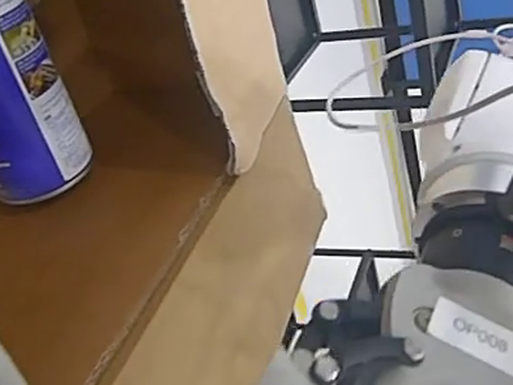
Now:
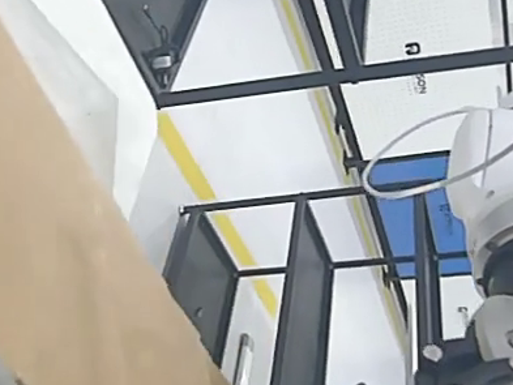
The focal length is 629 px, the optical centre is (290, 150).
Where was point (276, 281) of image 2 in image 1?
hidden
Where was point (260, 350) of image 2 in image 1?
out of view
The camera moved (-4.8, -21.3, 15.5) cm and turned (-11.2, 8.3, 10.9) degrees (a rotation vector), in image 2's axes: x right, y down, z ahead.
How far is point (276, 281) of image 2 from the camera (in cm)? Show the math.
Same point in image 1: hidden, so can't triangulate
Estimated depth ≈ 234.1 cm
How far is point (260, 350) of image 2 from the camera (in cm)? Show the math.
Same point in image 1: out of view, so can't triangulate
Estimated depth ≈ 223.8 cm
